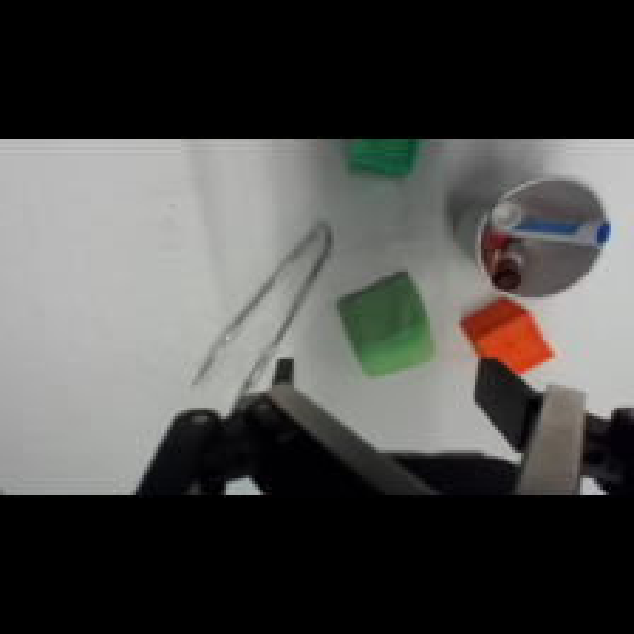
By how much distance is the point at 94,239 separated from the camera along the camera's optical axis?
0.382 meters

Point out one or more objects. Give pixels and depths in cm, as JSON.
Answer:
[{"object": "green block", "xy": [386, 324], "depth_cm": 35.8}, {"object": "orange block", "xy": [505, 335], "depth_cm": 34.2}, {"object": "white cup", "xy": [544, 233], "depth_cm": 27.4}]

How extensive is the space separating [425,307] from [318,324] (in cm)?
12.4

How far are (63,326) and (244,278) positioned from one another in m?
0.236

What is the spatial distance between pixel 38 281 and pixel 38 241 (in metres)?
0.047

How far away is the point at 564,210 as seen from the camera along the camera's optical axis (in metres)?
0.297

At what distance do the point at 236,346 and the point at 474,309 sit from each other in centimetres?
27.8

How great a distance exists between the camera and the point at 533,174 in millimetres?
339

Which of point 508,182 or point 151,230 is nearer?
point 508,182

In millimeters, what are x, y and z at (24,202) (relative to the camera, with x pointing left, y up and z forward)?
(321, 130, 374)

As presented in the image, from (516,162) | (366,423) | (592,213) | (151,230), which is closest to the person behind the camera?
(592,213)

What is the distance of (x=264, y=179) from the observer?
35.4 cm

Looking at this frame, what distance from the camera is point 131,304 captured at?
403mm

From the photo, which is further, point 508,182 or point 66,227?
point 66,227

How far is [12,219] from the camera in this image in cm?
38.0

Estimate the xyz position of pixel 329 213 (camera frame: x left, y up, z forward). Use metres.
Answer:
(-0.012, 0.114, 0.361)

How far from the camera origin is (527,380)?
405 mm

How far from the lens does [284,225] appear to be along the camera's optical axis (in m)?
0.367
